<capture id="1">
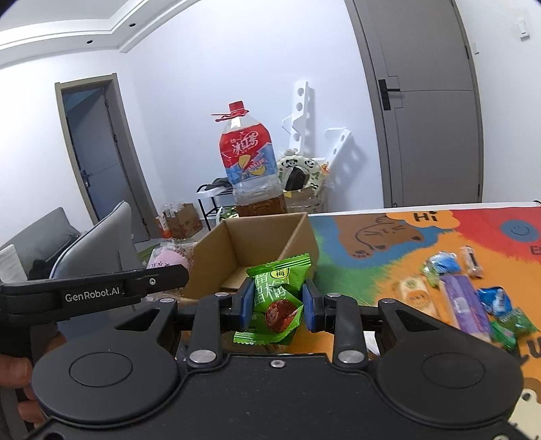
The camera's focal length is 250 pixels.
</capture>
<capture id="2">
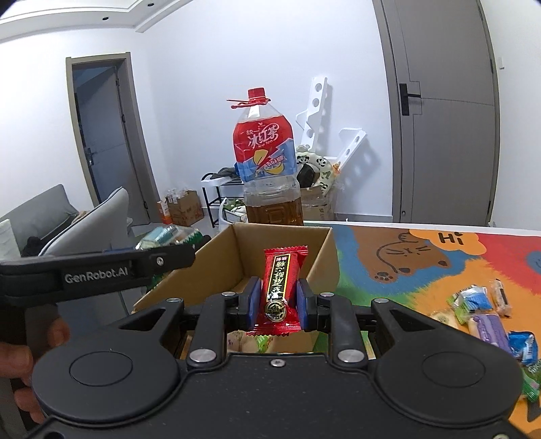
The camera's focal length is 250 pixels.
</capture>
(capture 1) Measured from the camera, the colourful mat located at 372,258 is 0.4 metres away.
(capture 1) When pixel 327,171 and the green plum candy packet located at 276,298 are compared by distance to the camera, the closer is the green plum candy packet located at 276,298.
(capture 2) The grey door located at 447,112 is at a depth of 1.4 metres.
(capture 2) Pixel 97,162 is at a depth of 2.5 metres.
